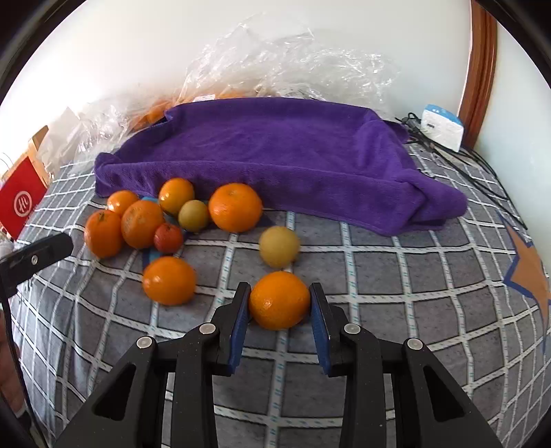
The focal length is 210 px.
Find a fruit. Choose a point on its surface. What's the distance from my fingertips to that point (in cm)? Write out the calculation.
Where the fingertips would meet: at (281, 293), depth ≈ 12.9 cm
Fruit: at (280, 297), depth ≈ 9.9 cm
Forward = object depth - fingertip depth = 9.9 - 12.9 = -3.0 cm
Right of the fingertips ≈ -0.1 cm
Down from the fingertips ≈ -0.6 cm
Total distance = √(forward² + right² + down²) = √((-3.0)² + (-0.1)² + (-0.6)²) = 3.1 cm
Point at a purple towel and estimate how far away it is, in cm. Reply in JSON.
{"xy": [324, 159], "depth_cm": 21.5}
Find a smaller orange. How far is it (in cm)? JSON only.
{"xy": [102, 229], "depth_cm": 12.8}
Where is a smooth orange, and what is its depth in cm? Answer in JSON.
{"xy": [169, 279], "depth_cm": 11.0}
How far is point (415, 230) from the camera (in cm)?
15.7
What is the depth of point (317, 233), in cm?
15.9
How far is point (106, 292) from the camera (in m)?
0.121
